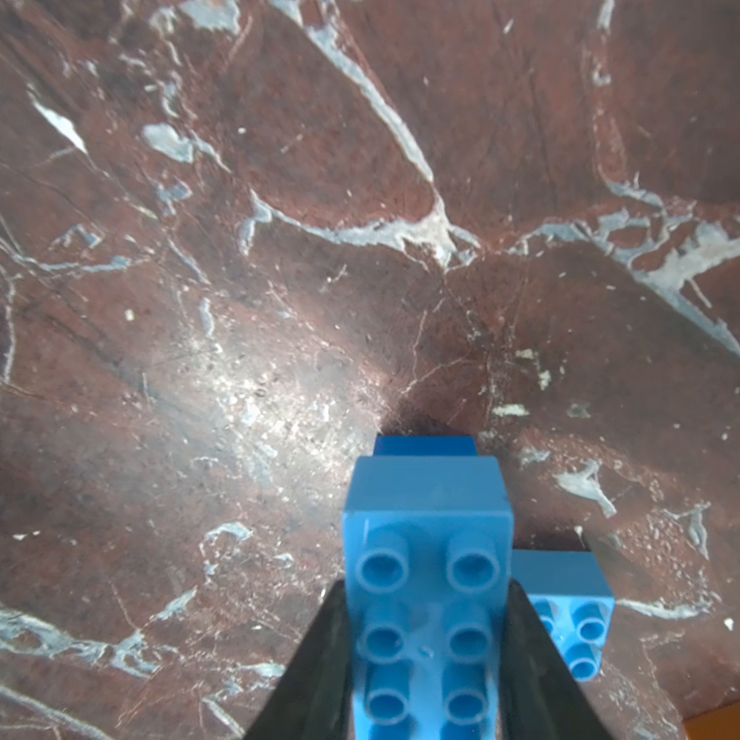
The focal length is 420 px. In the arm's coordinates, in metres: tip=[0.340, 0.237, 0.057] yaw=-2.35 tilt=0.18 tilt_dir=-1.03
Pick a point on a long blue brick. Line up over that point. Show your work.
Long blue brick: pixel (427, 564)
Where the gripper would land: (425, 600)
Gap right in the image ≈ -0.001 m
Gap up in the image ≈ 0.019 m
Image right, in the arm's axes = (cos(yaw), sin(yaw)) = (cos(-2.35), sin(-2.35)) = (-0.703, -0.711)
Image up, in the arm's axes = (-sin(yaw), cos(yaw)) = (0.711, -0.703)
Move = gap right · image right + gap up · image up = -0.001 · (-0.703, -0.711) + 0.019 · (0.711, -0.703) = (0.014, -0.013) m
Goal = tip + move = (0.340, 0.237) + (0.014, -0.013) = (0.354, 0.224) m
Distance to move = √(0.014² + (-0.013)²) = 0.019 m
Lined up already (within 0.02 m)? 0.019 < 0.02, so yes
